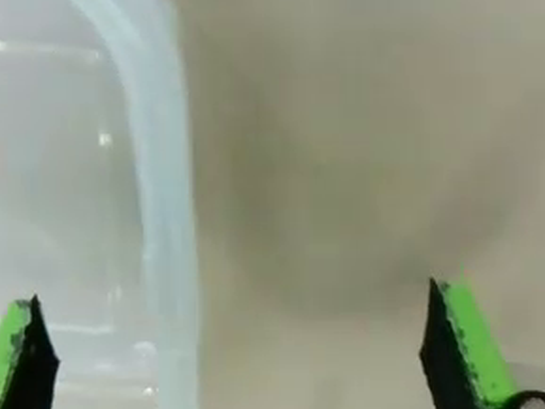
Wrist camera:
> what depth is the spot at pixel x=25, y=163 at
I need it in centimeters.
Around 23.3 cm.
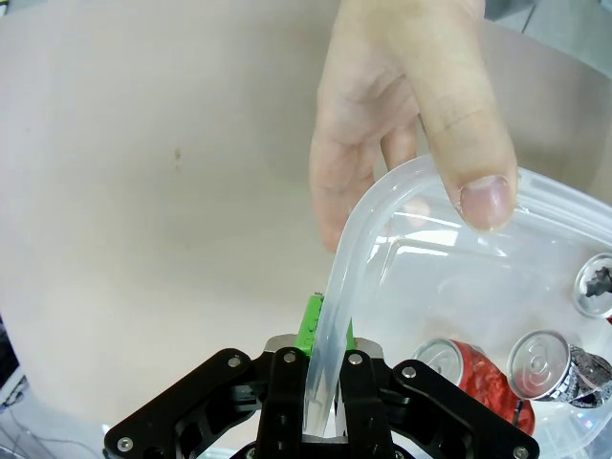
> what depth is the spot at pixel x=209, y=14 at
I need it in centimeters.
Around 25.6 cm.
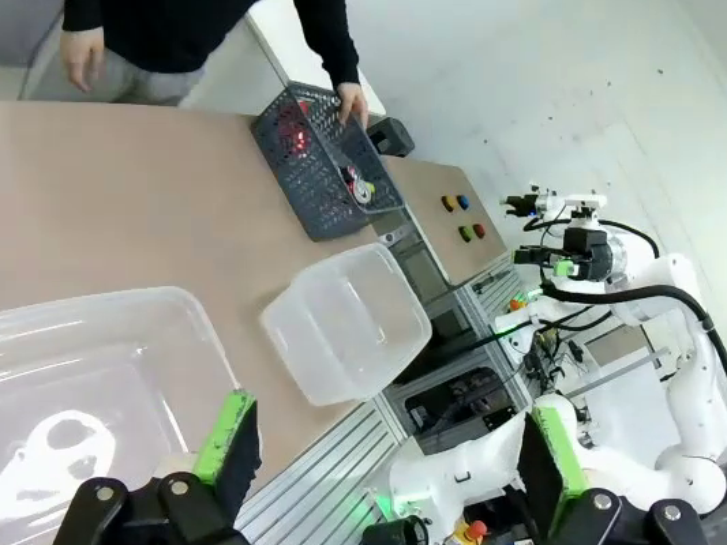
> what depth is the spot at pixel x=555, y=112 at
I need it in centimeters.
Around 348.9 cm.
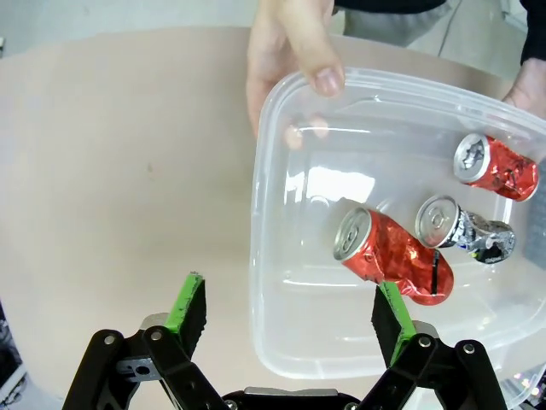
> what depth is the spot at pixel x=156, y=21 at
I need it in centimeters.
Around 99.4 cm.
